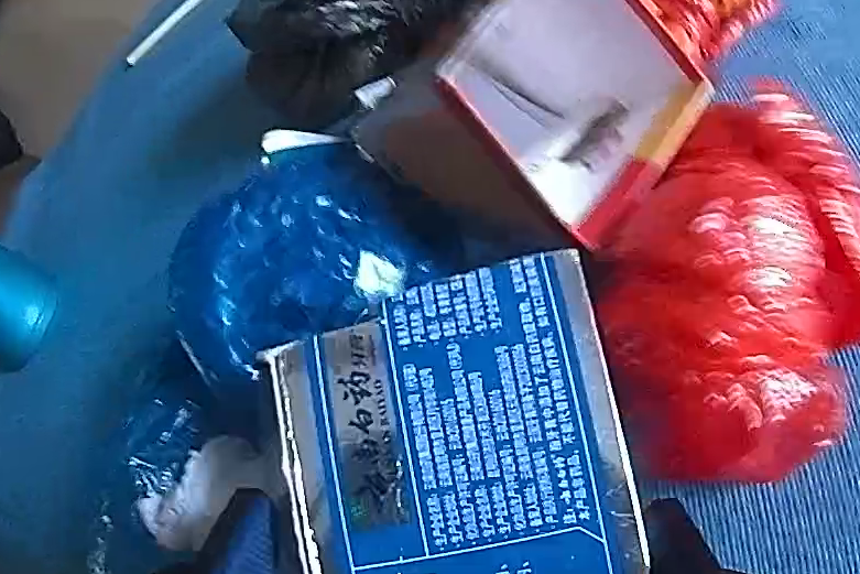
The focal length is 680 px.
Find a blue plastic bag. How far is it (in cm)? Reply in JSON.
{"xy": [284, 263], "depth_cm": 13.2}
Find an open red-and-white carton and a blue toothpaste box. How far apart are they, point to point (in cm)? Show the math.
Open red-and-white carton: at (573, 96), depth ~ 11.6 cm
Blue toothpaste box: at (471, 526), depth ~ 9.7 cm
Difference in the image plane ~ 7.3 cm
Depth difference = 11.6 - 9.7 = 1.9 cm
Total distance = sqrt(difference in the image plane**2 + depth difference**2) = sqrt(7.3**2 + 1.9**2) = 7.5 cm
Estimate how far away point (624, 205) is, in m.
0.117
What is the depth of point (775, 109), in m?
0.116
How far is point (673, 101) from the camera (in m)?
0.120
